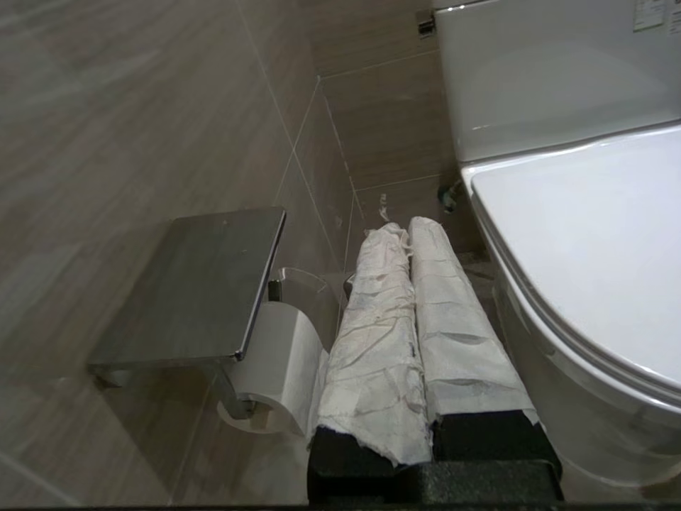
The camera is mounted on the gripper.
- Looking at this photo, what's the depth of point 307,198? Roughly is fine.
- Approximately 824 millimetres.
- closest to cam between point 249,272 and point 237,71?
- Point 249,272.
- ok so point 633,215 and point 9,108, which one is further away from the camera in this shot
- Point 633,215.
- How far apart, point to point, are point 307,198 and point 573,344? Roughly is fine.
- Approximately 495 millimetres.
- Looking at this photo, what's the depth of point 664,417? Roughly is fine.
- Approximately 452 millimetres.
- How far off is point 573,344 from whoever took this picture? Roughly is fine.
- Approximately 513 millimetres.
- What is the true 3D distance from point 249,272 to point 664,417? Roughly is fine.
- Approximately 443 millimetres.
